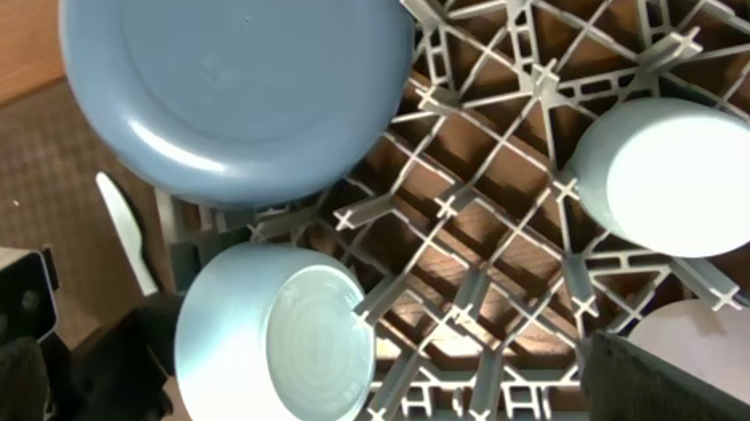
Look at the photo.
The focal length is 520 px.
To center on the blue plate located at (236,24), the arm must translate left.
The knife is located 0.38 m from the end effector's fingertips.
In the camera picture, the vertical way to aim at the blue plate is up.
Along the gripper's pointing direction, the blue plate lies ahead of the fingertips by 0.19 m.
